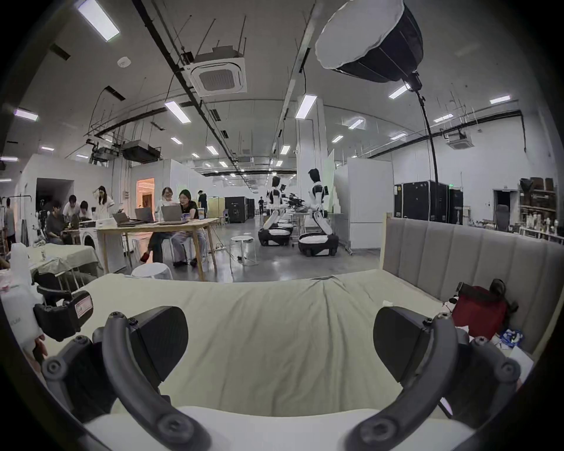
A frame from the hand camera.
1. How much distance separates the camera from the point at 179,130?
I'd say 248.6 in.
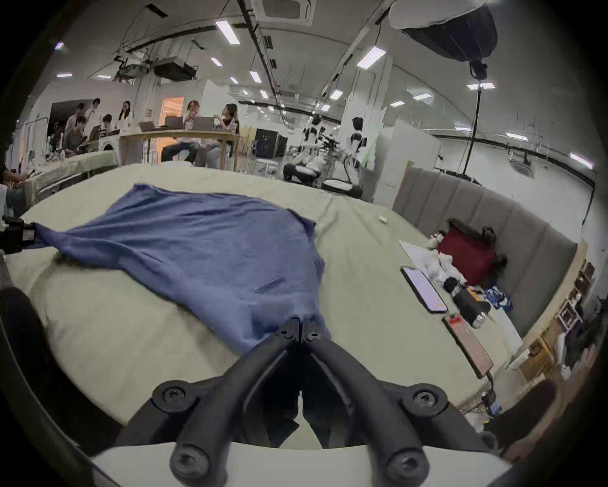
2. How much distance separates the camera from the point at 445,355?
I'd say 8.1 in.
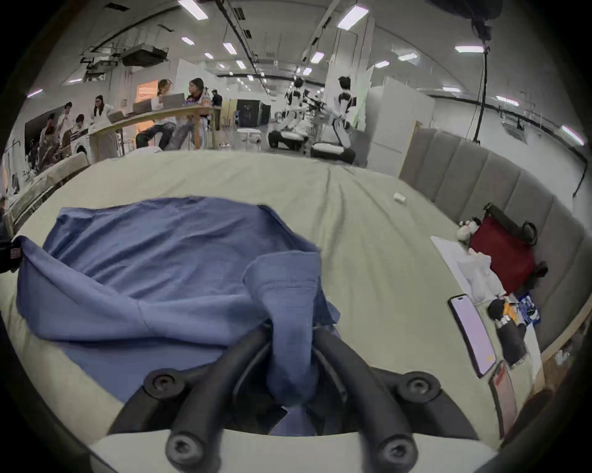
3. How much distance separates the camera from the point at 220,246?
I'd say 8.7 in.
